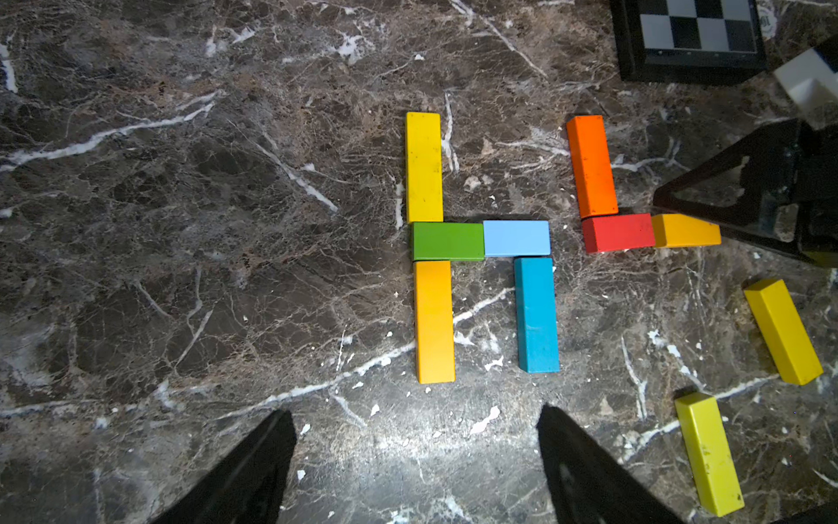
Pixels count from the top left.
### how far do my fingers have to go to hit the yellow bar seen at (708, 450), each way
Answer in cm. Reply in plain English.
Should be 25.9 centimetres to the right, 17.0 centimetres down and 9.3 centimetres forward.

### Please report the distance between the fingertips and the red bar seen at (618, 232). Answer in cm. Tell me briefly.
Looks like 26.4 centimetres.

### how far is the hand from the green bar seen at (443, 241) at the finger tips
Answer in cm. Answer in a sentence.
It's 16.3 centimetres.

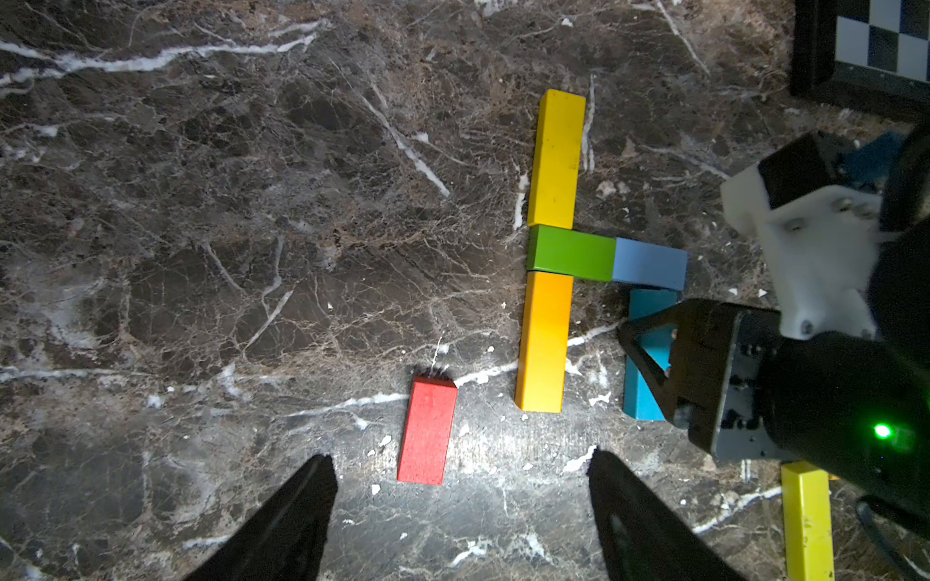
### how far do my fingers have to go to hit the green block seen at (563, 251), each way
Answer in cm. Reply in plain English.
Should be 7.5 centimetres to the right, 0.3 centimetres up and 15.1 centimetres forward.

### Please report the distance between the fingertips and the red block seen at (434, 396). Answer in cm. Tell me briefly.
Looks like 12.1 centimetres.

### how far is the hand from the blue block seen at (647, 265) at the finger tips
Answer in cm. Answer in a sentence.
It's 21.1 centimetres.

